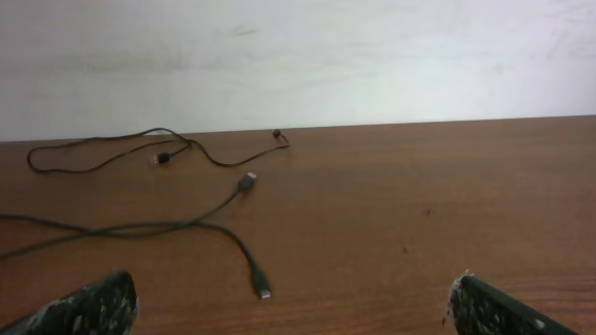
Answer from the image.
Input: Please verify whether the lens is less than 7.5 inches from the point at column 160, row 276. (yes/no)
Output: no
Input: The point at column 477, row 40 from the point at column 252, row 180, distance?
Output: roughly 17.9 inches
Input: The point at column 554, row 68 or the point at column 252, row 180, farther from camera?
Output: the point at column 554, row 68
Input: What distance separates the point at column 249, row 128 from the camera?
Output: roughly 24.8 inches
Input: Along the viewing direction, how far away is the point at column 259, row 132?
Output: roughly 24.3 inches
